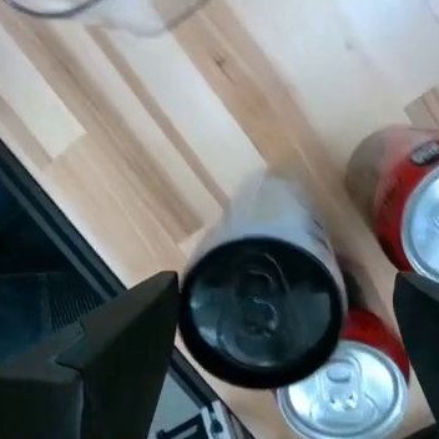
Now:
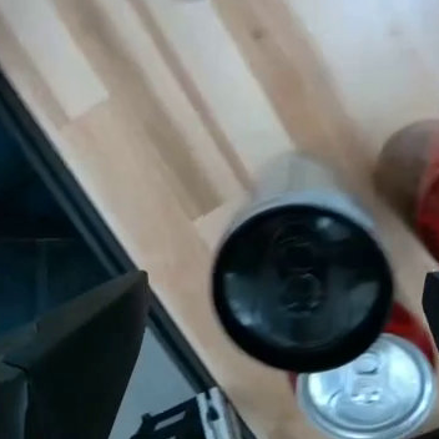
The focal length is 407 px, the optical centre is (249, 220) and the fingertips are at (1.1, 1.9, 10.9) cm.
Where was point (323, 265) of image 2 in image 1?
[280, 290]
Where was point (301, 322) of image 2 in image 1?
[262, 343]
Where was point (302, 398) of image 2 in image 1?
[284, 408]
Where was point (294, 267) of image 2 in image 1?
[254, 293]
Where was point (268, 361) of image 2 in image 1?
[236, 381]
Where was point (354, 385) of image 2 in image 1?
[331, 393]
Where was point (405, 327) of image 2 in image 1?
[373, 334]
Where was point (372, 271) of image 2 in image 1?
[324, 293]
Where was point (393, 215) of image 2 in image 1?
[362, 221]
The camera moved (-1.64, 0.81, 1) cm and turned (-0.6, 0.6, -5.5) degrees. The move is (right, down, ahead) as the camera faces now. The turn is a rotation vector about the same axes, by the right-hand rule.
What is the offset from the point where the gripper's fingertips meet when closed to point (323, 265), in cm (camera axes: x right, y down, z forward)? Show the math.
Same point in image 1: (280, 290)
Lens distortion: small
Corrected for the turn = (280, 290) rotated by (0.6, -0.6, 5.5) degrees = (269, 288)
Parallax in x = 269 − 323 = -54 px
Pixels from centre = 269 − 249 = 20 px
Depth = (focal length × move right − pixels from centre × move ahead) ÷ parallax = (407 × (-1.64) − 20 × 1) ÷ (-54) = (-667.48 − 20) ÷ (-54) = -687.48 ÷ (-54) = 12.7 cm
Right of the camera = (x − centre x) × depth ÷ focal length = (323 − 249) × 12.7 ÷ 407 = 2.3 cm
Down from the camera = (y − centre y) × depth ÷ focal length = (265 − 220) × 12.7 ÷ 407 = 1.4 cm
From the fingertips = (right, down, depth) − fingertips = (2.3, 1.4, 12.7) − (1.1, 1.9, 10.9) = (1.2, -0.5, 1.8) cm
Between the fingers? no
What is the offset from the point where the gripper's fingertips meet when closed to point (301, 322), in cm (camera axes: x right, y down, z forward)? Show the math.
Same point in image 1: (262, 343)
Lens distortion: small
Corrected for the turn = (262, 343) rotated by (0.6, -0.6, 5.5) degrees = (246, 339)
Parallax in x = 246 − 301 = -55 px
Pixels from centre = 246 − 249 = -3 px
Depth = (focal length × move right − pixels from centre × move ahead) ÷ parallax = (407 × (-1.64) − (-3) × 1) ÷ (-55) = (-667.48 − (-3)) ÷ (-55) = -664.48 ÷ (-55) = 12.1 cm
Right of the camera = (x − centre x) × depth ÷ focal length = (301 − 249) × 12.1 ÷ 407 = 1.5 cm
Down from the camera = (y − centre y) × depth ÷ focal length = (322 − 220) × 12.1 ÷ 407 = 3.0 cm
From the fingertips = (right, down, depth) − fingertips = (1.5, 3.0, 12.1) − (1.1, 1.9, 10.9) = (0.4, 1.1, 1.2) cm
Between the fingers? maybe
